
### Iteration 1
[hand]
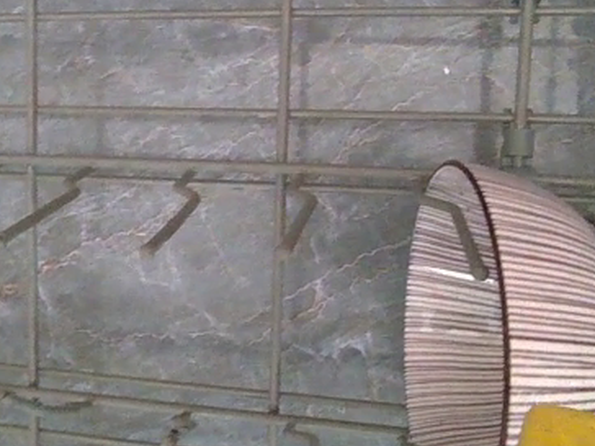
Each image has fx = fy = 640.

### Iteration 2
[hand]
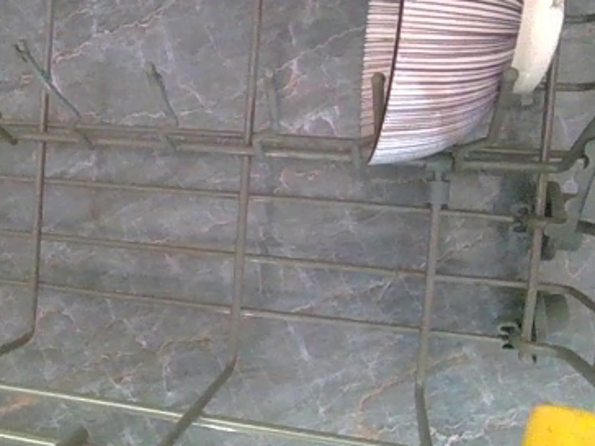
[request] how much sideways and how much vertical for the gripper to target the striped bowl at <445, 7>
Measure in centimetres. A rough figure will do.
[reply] Right 6 centimetres, up 4 centimetres.

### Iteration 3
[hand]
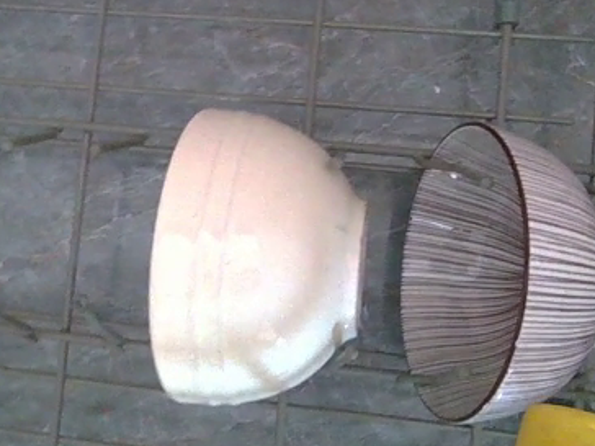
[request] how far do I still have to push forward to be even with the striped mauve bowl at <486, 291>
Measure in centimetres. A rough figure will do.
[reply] Roughly 16 centimetres.

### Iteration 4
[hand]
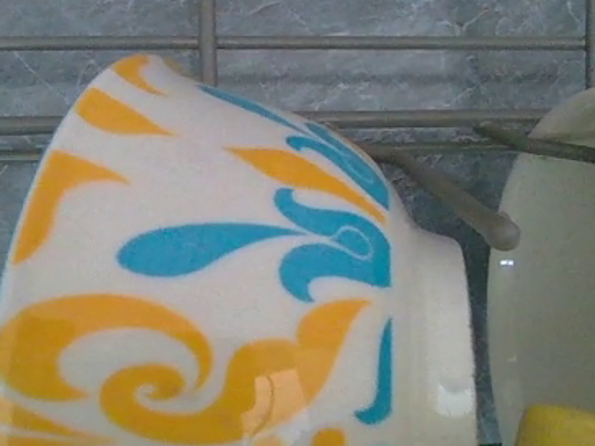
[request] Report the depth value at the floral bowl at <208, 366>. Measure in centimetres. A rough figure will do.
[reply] Roughly 7 centimetres.
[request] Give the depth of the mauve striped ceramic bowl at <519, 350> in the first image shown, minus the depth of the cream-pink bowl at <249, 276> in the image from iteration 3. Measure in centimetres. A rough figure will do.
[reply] -6 centimetres.
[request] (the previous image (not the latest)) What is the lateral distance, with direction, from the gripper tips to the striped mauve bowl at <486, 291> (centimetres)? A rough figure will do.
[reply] Right 10 centimetres.
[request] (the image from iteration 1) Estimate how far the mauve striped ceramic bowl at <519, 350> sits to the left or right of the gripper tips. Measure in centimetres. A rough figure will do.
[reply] Right 6 centimetres.
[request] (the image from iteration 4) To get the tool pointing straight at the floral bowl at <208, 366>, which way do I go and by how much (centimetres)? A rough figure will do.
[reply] Left 0 centimetres, up 2 centimetres.
